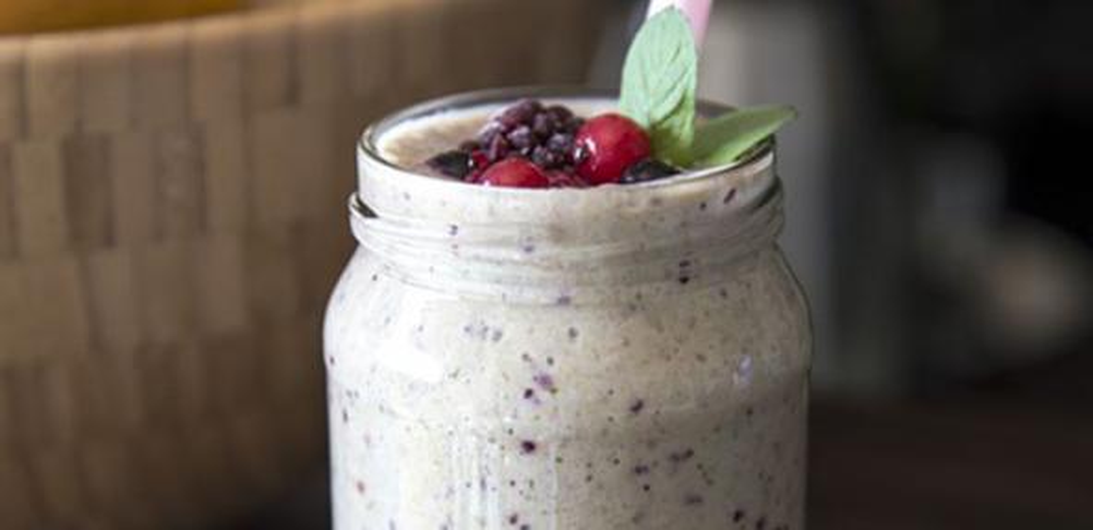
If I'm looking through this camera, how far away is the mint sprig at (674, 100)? 45.0 centimetres from the camera.
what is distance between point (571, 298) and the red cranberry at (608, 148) Looks like 2.4 centimetres.
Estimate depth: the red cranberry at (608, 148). Estimated at 44.8 centimetres.
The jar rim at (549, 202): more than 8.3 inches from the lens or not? Yes
